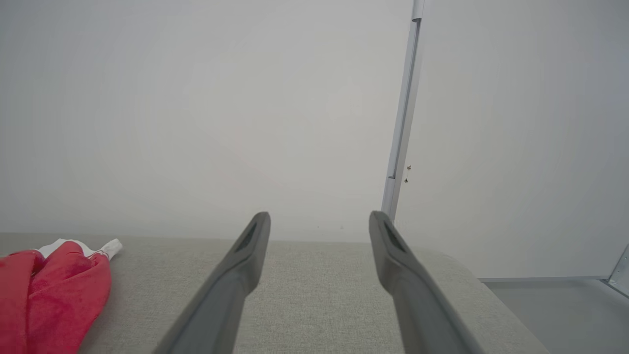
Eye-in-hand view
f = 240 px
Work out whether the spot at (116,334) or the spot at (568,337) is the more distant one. The spot at (568,337)
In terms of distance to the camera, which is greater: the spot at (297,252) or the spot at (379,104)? The spot at (379,104)
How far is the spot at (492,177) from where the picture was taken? 27.1 inches
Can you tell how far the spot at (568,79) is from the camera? 24.1 inches
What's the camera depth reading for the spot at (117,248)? 15.9 inches
